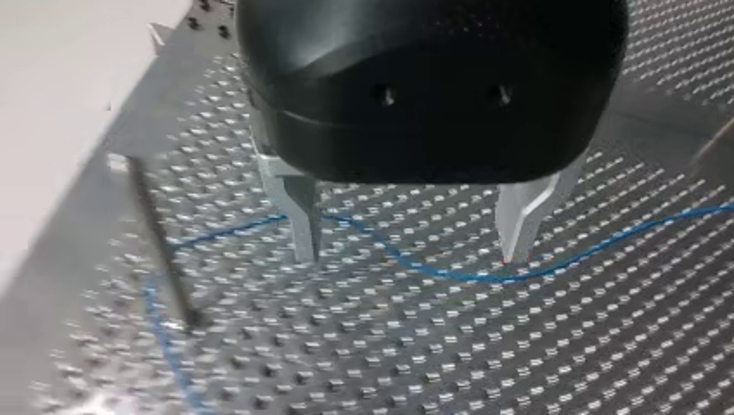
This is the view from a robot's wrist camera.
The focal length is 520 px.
The 3D distance between the point at (38,159) and the point at (643,327) comes to 47.8 centimetres.
Seen from the camera, of the point at (26,25) and the point at (151,300) the further one is the point at (26,25).
Of the point at (38,159) and the point at (258,317), the more distant from the viewpoint is the point at (38,159).
Checking the point at (2,325) against the point at (643,327), the one with less depth is the point at (2,325).
The point at (665,151) lies at roughly 50.6 centimetres from the camera.
